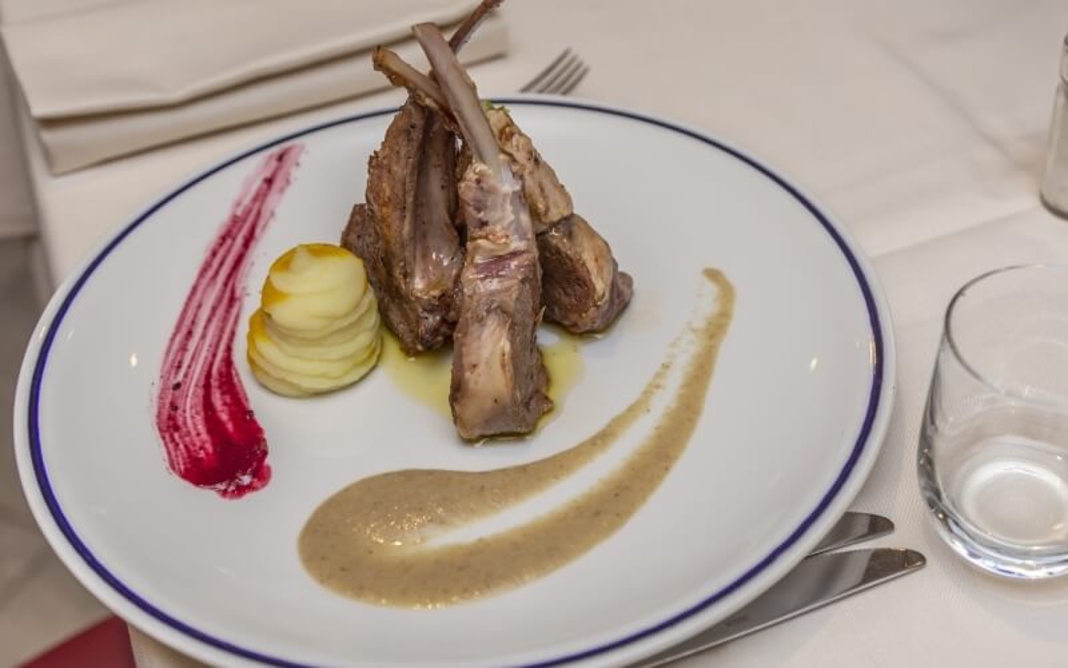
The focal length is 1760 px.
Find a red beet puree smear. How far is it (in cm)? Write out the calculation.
Position in the image: (207, 353)
Opposite edges: (196, 484), (271, 152)
Apparent size = √((271 − 196)² + (484 − 152)²) = 340 px
Actual size ≈ 11.7 cm
Distance = focal length × actual size ÷ apparent size = 1760 × 11.7 ÷ 340 = 60.6 cm
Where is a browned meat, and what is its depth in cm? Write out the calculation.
Position in the image: (490, 277)
Opposite edges: (430, 24), (510, 433)
Apparent size = √((510 − 430)² + (433 − 24)²) = 417 px
Actual size ≈ 13.6 cm
Distance = focal length × actual size ÷ apparent size = 1760 × 13.6 ÷ 417 = 57.4 cm
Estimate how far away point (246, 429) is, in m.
0.590
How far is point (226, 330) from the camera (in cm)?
62.6
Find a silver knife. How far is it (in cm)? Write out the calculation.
Position in the image: (853, 531)
Opposite edges: (809, 552), (888, 520)
Apparent size = √((888 − 809)² + (552 − 520)²) = 85 px
Actual size ≈ 2.6 cm
Distance = focal length × actual size ÷ apparent size = 1760 × 2.6 ÷ 85 = 53.8 cm
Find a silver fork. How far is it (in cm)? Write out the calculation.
Position in the image: (558, 75)
Opposite edges: (519, 91), (585, 63)
Apparent size = √((585 − 519)² + (91 − 63)²) = 72 px
Actual size ≈ 2.9 cm
Distance = focal length × actual size ÷ apparent size = 1760 × 2.9 ÷ 72 = 70.9 cm
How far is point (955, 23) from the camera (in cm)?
76.6
